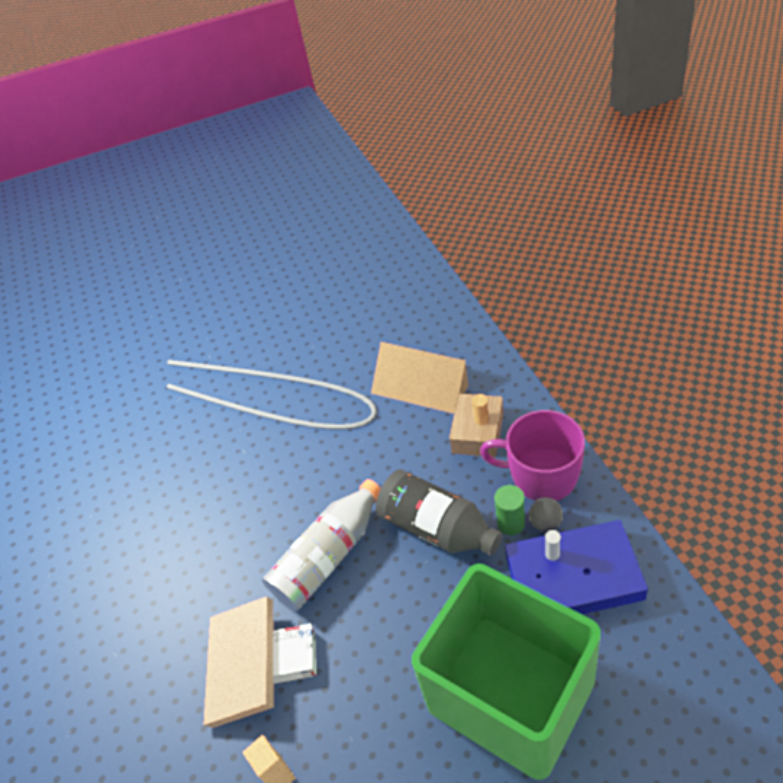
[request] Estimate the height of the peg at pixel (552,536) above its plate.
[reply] 4.1 centimeters
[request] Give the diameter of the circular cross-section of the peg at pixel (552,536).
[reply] 1.7 centimeters
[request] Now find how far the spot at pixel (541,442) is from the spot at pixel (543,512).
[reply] 12.9 centimeters
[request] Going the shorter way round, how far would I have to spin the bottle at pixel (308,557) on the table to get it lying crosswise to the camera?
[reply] 51 degrees
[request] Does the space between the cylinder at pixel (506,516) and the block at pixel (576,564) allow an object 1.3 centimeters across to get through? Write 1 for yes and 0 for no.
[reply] 1
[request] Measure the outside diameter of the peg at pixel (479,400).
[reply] 2.1 centimeters
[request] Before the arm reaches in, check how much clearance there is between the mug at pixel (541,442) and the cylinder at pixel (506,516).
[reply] 2.0 centimeters
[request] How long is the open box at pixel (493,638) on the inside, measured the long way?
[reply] 13.8 centimeters
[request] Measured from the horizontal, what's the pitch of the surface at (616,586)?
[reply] 1 degree
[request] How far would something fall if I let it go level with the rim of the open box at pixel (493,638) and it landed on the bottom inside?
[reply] 12.0 centimeters
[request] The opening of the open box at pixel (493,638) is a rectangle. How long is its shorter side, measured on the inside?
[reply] 11.6 centimeters
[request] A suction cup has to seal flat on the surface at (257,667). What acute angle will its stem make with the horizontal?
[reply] 72 degrees
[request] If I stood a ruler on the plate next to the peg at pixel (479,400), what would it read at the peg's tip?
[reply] 4.1 centimeters
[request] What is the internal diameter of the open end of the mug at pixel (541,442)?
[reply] 9.4 centimeters
